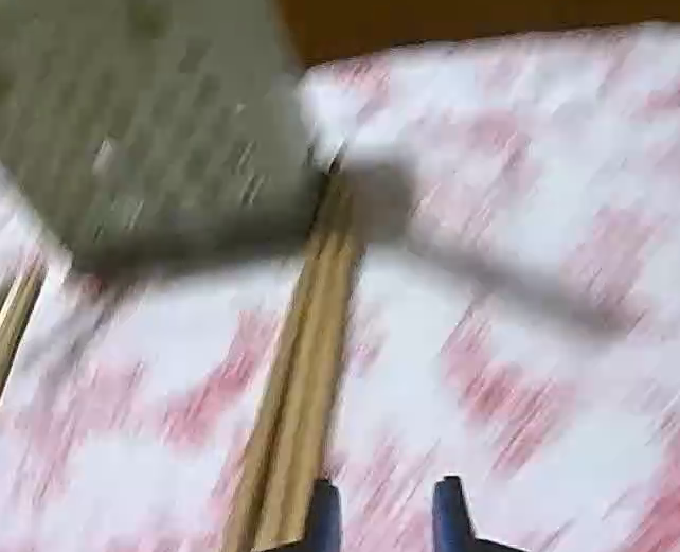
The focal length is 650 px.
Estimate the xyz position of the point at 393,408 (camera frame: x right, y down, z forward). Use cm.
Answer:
(1.6, 4.0, 19.5)

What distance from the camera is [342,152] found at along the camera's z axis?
0.305 m

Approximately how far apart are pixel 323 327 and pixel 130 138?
101 millimetres

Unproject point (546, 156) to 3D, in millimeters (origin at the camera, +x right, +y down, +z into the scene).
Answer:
(87, -52, 265)

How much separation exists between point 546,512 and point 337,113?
23.6 centimetres

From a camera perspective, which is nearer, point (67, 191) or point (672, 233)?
point (672, 233)

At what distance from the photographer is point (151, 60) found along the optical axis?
207mm

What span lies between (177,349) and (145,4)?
4.94 inches

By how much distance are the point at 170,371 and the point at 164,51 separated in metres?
0.114

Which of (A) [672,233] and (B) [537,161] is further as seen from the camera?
(B) [537,161]

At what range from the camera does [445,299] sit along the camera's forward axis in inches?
8.73

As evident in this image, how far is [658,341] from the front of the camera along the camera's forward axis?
0.605ft

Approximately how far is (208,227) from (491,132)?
133 millimetres

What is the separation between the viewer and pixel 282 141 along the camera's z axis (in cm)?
23.5

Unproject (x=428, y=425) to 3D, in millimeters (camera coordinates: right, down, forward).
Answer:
(26, 44, 187)

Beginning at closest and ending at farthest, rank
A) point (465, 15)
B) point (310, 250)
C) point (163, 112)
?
1. point (163, 112)
2. point (310, 250)
3. point (465, 15)

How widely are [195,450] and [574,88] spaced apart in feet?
0.787

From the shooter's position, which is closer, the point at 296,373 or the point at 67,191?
the point at 296,373

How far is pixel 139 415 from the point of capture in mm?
223

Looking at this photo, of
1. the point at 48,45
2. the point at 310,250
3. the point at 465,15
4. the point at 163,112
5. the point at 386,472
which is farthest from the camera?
the point at 465,15

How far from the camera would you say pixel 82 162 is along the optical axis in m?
0.242

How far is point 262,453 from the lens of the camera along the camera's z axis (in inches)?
7.59

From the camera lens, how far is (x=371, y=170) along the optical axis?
0.947 feet
